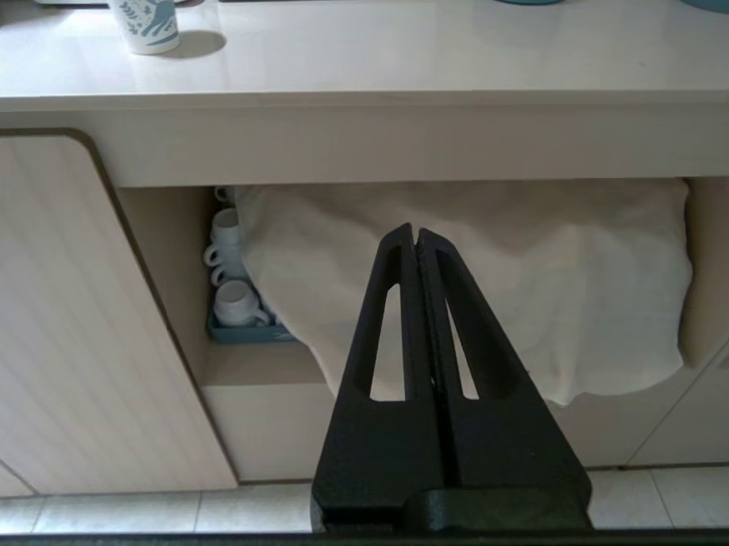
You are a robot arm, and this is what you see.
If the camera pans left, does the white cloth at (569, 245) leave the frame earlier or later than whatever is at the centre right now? Earlier.
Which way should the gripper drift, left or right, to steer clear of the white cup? Right.
